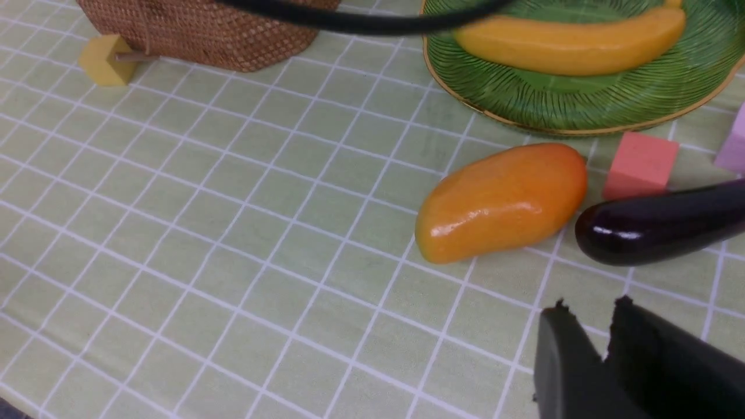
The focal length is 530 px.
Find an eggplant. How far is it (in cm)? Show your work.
Pixel: (642, 230)
Endpoints: (658, 196), (668, 258)
Span in pixels = √((668 - 658)² + (258 - 196)²) = 63 px
Real span ≈ 3.8 cm
Distance from the camera = focal length × real span / span in pixels = 530 × 3.8 / 63 = 32.0 cm
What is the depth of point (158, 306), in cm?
39.9
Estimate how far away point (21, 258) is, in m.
0.451
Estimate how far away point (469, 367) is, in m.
0.330
